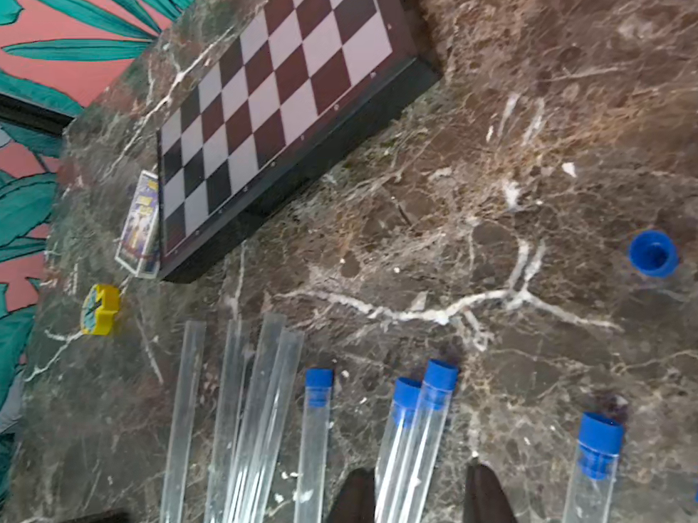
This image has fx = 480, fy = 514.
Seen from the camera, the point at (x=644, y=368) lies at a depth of 18 cm.
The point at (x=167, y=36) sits 57 cm from the camera.
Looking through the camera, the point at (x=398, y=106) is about 29 cm away.
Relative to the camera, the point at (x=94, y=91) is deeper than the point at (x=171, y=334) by 31 cm.
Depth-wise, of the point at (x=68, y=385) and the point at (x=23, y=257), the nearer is the point at (x=68, y=385).
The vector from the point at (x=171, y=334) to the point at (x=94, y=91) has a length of 49 cm.
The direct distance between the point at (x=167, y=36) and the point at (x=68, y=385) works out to 39 cm.
